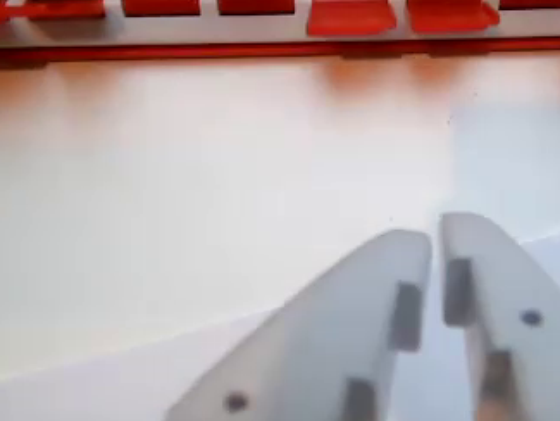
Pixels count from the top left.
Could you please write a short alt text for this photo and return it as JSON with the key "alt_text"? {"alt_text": "Grey gripper fingers over a pale surface, with a row of red parts along the top edge"}
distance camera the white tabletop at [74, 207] 221 mm
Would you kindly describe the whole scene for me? The view looks onto a plain, pale surface that is mostly empty. Two blurry grey gripper fingers with darker pads reach in from the lower right, and a row of red parts set against a white strip runs along the top, casting reddish reflections on the surface.
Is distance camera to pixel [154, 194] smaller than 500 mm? Yes
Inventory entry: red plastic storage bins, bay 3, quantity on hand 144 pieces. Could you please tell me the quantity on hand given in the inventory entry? The entry lists 144 pieces on hand.
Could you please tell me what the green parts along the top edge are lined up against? They're red, not green, against a white strip.
